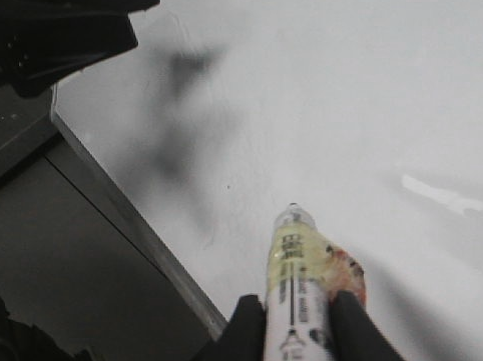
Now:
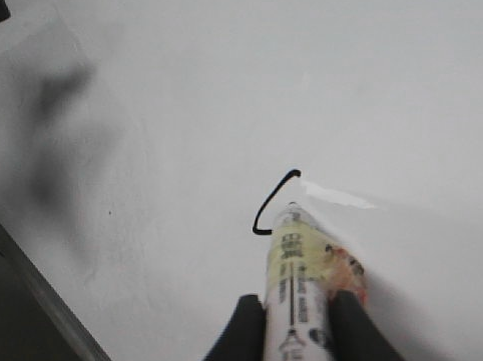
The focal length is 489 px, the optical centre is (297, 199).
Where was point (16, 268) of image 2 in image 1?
[142, 234]
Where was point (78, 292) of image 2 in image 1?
[197, 257]
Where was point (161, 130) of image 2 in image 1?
[282, 109]
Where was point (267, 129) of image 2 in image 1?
[388, 106]
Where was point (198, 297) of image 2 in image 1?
hidden
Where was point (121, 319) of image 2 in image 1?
[236, 283]
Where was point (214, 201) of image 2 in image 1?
[331, 175]
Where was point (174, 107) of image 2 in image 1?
[295, 87]
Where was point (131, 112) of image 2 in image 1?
[253, 92]
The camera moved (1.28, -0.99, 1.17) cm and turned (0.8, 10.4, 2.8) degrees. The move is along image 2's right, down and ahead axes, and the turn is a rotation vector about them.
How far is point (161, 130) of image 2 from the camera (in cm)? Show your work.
Same point in image 1: (282, 109)
Lens distortion: small
Corrected for the turn = (282, 109) rotated by (-0.8, -10.4, -2.8) degrees = (187, 117)
Disparity in x = 187 - 161 = 26 px
Pixels from centre = 187 - 297 = -110 px
Depth = (focal length * move right - pixels from centre * move ahead) / disparity = (489 * 1.28 - (-110) * 1.17) / 26 = (625.92 - (-128.7)) / 26 = 754.62 / 26 = 29.0 cm
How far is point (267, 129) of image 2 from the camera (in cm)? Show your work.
Same point in image 1: (388, 106)
Lens distortion: small
Corrected for the turn = (388, 106) rotated by (-0.8, -10.4, -2.8) degrees = (294, 112)
Disparity in x = 294 - 267 = 27 px
Pixels from centre = 294 - 297 = -3 px
Depth = (focal length * move right - pixels from centre * move ahead) / disparity = (489 * 1.28 - (-3) * 1.17) / 27 = (625.92 - (-3.51)) / 27 = 629.43 / 27 = 23.3 cm
